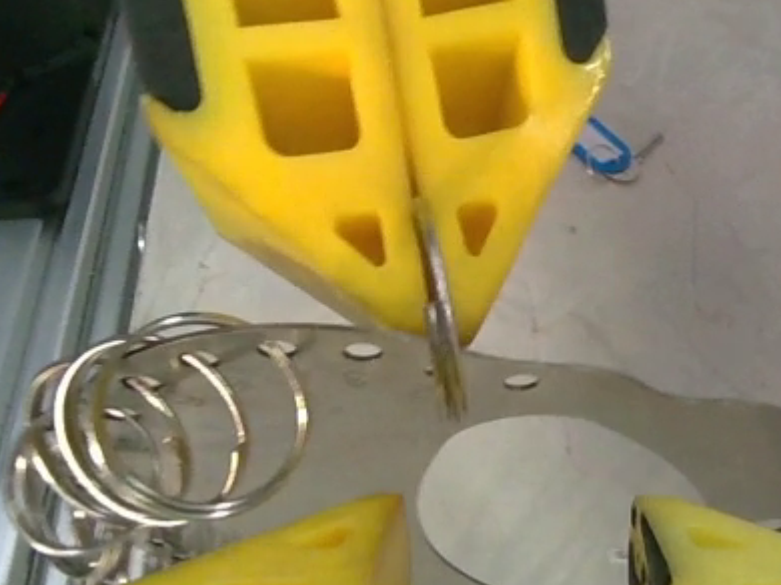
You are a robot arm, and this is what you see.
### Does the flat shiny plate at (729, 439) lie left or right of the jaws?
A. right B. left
A

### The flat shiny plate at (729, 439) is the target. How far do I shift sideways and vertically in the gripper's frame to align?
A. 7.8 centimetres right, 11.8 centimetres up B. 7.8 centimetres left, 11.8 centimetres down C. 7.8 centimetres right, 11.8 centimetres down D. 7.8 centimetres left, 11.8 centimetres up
C

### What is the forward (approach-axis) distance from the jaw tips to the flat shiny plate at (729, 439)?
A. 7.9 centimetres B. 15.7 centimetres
B

